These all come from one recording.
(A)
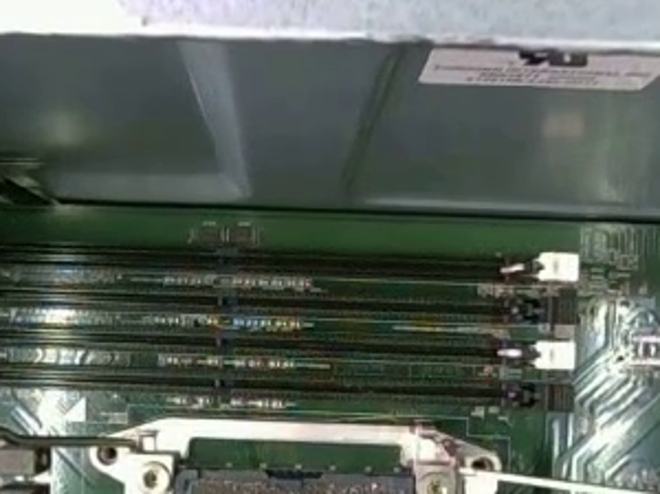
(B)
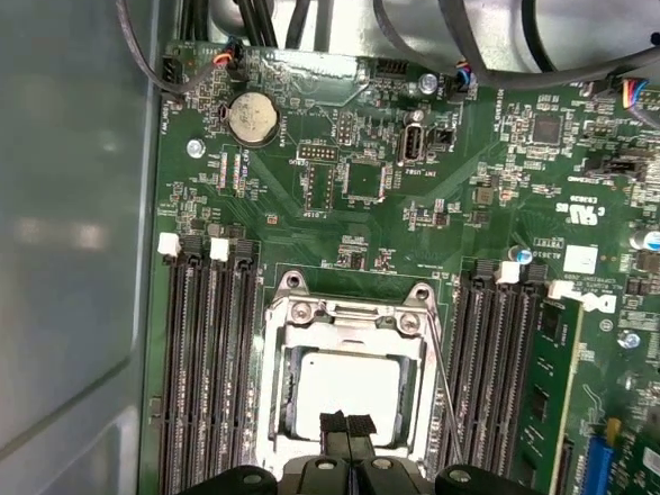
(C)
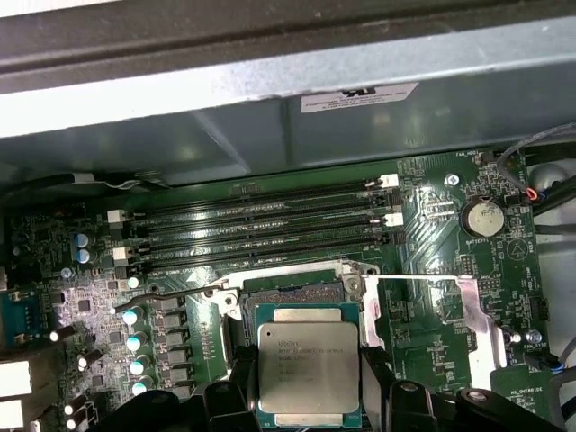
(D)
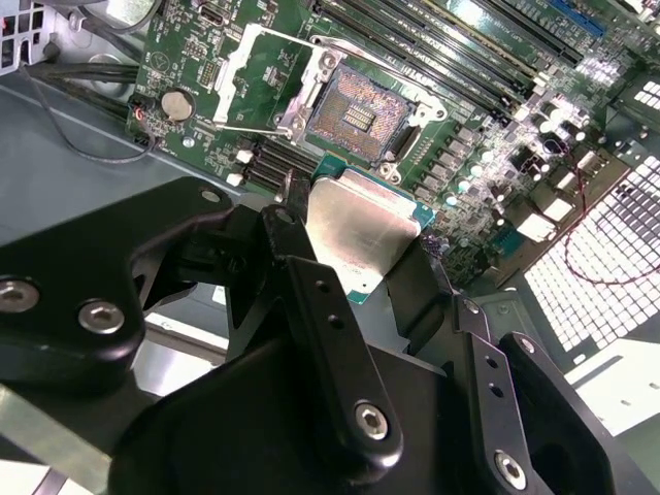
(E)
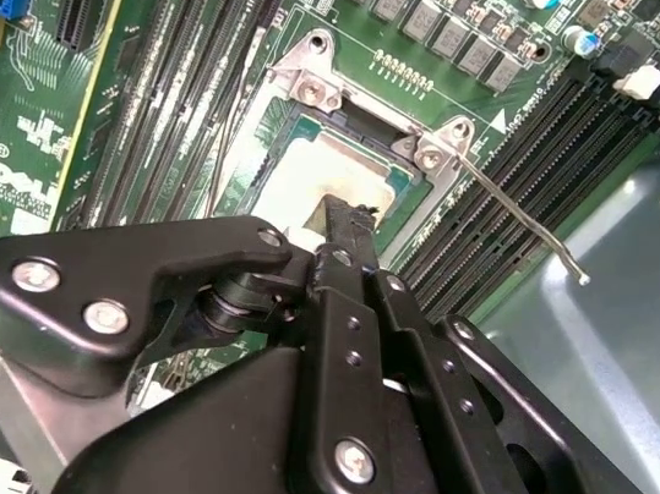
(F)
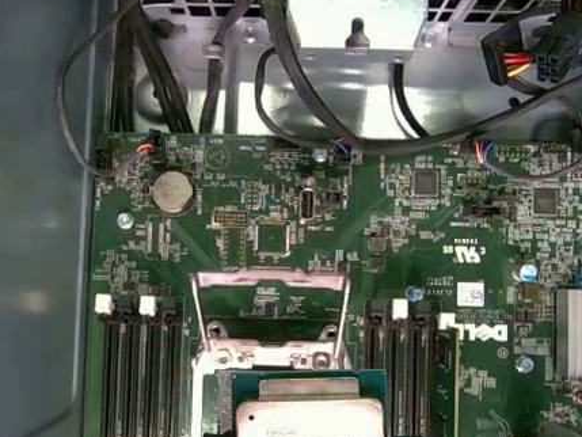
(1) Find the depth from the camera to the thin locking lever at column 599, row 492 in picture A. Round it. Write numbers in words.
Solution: Nine inches.
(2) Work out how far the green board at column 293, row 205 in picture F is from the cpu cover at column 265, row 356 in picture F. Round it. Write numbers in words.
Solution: Three inches.
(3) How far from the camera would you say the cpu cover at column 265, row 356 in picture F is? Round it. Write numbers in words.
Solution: Ten inches.
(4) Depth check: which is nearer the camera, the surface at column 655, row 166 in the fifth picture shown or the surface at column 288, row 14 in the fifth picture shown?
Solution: The surface at column 288, row 14 in the fifth picture shown.
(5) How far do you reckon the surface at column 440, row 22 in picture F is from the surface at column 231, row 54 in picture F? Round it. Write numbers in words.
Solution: Four inches.
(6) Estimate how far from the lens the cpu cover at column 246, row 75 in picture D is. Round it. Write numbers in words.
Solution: Ten inches.
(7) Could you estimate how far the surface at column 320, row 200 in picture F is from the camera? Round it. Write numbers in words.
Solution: Ten inches.
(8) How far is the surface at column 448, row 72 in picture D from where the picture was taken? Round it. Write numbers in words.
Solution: Ten inches.
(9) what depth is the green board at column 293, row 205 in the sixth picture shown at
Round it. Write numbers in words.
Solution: Ten inches.
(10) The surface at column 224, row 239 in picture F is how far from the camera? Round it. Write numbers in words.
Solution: Ten inches.
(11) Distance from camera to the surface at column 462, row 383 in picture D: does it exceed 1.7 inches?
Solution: Yes.
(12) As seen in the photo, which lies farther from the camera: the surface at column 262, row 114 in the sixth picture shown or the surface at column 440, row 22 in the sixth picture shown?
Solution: The surface at column 440, row 22 in the sixth picture shown.
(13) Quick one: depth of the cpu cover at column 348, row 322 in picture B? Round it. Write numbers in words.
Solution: Seven inches.
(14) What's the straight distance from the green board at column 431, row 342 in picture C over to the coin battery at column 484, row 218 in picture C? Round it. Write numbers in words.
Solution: Three inches.
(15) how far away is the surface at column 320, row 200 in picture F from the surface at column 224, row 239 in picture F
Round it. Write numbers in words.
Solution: Two inches.
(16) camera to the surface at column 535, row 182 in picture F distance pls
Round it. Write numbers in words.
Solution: Ten inches.
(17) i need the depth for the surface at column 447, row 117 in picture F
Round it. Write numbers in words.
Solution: Eleven inches.
